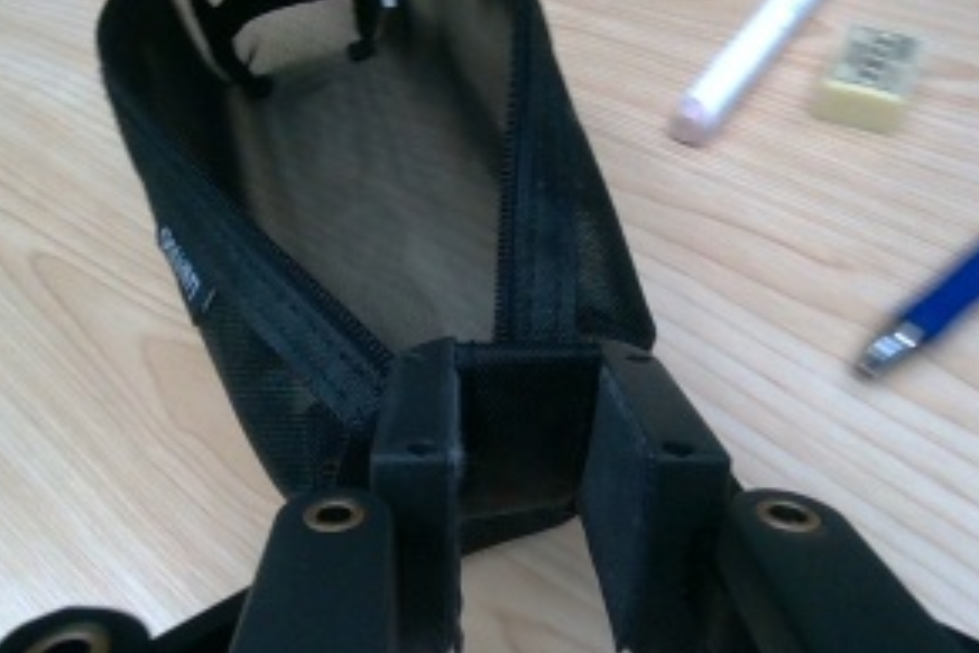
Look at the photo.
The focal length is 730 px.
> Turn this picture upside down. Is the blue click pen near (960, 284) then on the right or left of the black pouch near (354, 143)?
Left
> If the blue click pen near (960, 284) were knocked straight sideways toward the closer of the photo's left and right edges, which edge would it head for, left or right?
Right
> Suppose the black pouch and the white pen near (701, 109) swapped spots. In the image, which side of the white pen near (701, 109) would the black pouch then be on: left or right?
Right
